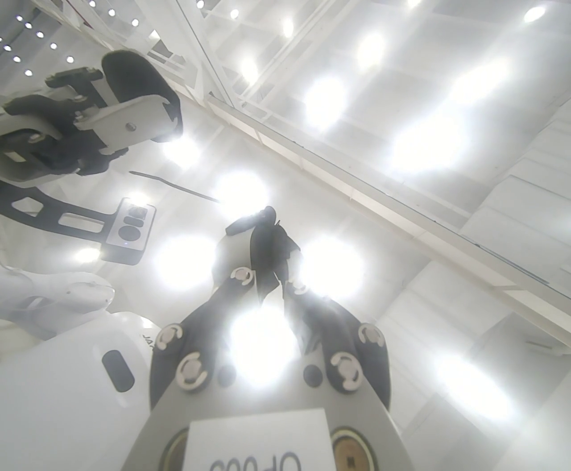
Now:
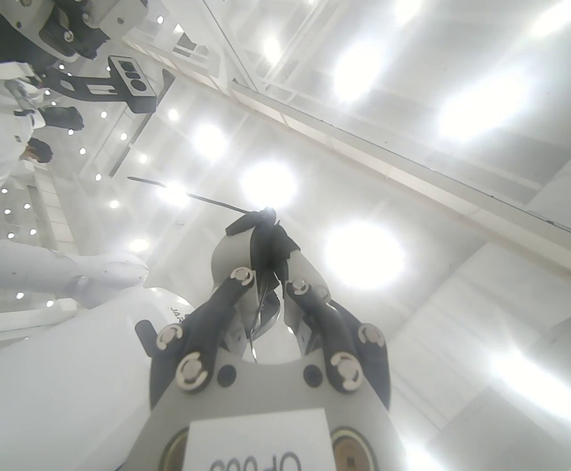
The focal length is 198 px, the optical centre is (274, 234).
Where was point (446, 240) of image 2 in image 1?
[399, 257]
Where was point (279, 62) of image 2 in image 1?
[256, 83]
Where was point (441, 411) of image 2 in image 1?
[396, 419]
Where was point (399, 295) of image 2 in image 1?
[360, 308]
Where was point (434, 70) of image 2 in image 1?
[389, 111]
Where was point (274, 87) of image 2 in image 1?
[250, 105]
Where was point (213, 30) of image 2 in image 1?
[192, 43]
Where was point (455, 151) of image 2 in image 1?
[405, 180]
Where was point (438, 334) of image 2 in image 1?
[393, 344]
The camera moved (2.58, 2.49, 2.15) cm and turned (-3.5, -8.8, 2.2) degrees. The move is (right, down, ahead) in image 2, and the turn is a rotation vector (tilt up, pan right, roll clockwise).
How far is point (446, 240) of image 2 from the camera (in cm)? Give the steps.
Same point in image 1: (399, 257)
Lens distortion: small
Corrected for the turn = (399, 257) rotated by (3.5, 8.8, -2.2) degrees = (446, 241)
Shift in y = 241 − 240 = 1 px, too small to triangulate
Depth by eye ≈ 441.1 cm
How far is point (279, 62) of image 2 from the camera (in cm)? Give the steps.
Same point in image 1: (256, 83)
Lens distortion: small
Corrected for the turn = (256, 83) rotated by (3.5, 8.8, -2.2) degrees = (280, 64)
Shift in y = 64 − 62 = 2 px, too small to triangulate
Depth by eye ≈ 475.5 cm
